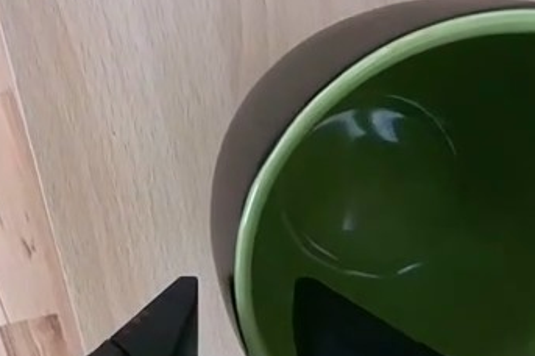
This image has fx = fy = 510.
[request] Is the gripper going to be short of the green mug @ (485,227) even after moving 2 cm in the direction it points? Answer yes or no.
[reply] Yes.
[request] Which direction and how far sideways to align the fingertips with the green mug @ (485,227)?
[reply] Right by 2.6 in.
